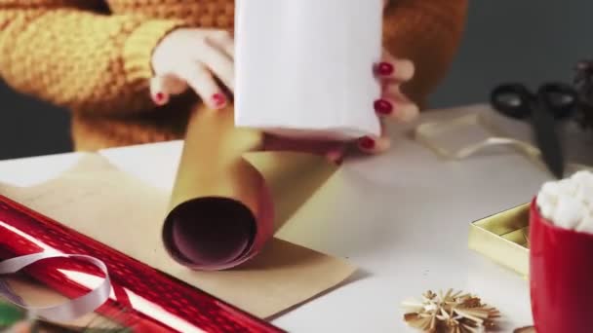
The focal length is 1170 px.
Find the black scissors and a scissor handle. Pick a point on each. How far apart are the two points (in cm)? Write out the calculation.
Black scissors: at (539, 115), depth ≈ 137.8 cm
Scissor handle: at (512, 100), depth ≈ 143.5 cm
Offset in the image plane ≈ 3.0 cm
Depth offset = 143.5 - 137.8 = 5.7 cm
Straight-line distance = √(offset in the image plane² + depth offset²) = √(3.0² + 5.7²) = 6.4 cm
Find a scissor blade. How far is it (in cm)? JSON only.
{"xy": [548, 140], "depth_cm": 131.3}
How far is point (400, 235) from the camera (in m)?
1.133
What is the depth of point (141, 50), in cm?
135.9
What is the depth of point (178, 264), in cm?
107.3
